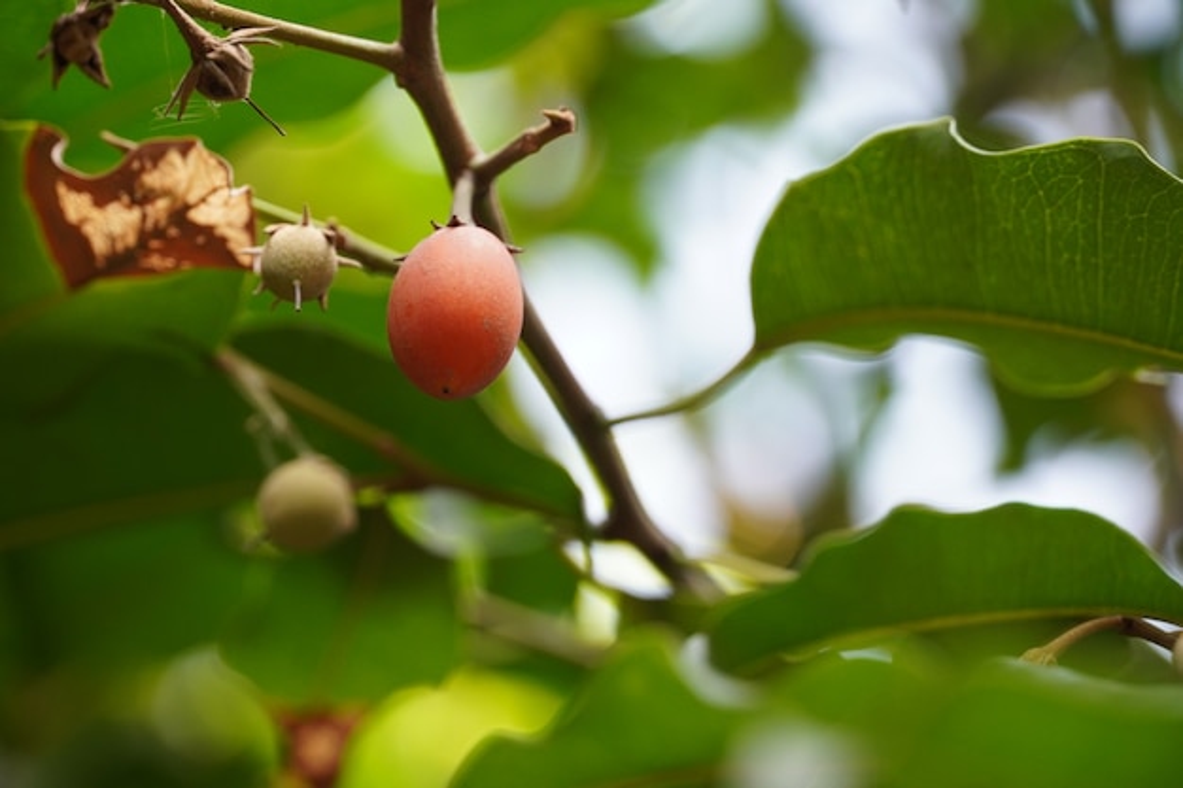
For this image, determine the depth of the withered leaf at 138,210. Measure in meters. -> 0.274 meters
What's the as-the-crow-flies distance from the round fruit at 456,310 to the thin twig at 694,395? Measure in meters. -> 0.075 meters
i need the depth for the small green fruit at 297,263
Measure in meters. -> 0.237 meters
Depth of the thin twig at 694,395 from the viewer? Measure in meters. -> 0.297 meters
Tell me how far it is between the green leaf at 412,414 and the small green fruit at 297,263. Measure in meters. -> 0.074 meters
Range to the round fruit at 456,310? Measure in meters. -> 0.228 meters
Is the distance from the camera to the green leaf at 412,414 greater than the distance to the point at 501,613? -> No
